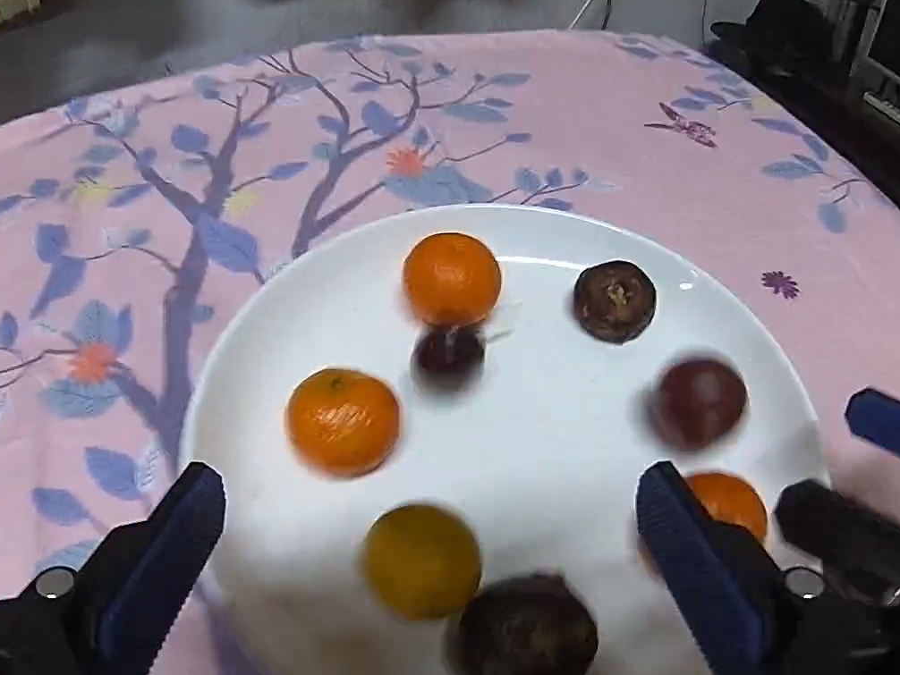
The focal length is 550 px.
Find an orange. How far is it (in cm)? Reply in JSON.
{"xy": [344, 417], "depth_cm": 19.1}
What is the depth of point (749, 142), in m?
0.412
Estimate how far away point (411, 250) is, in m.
0.247
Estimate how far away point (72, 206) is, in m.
0.314
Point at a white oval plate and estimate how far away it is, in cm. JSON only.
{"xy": [538, 453], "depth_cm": 21.6}
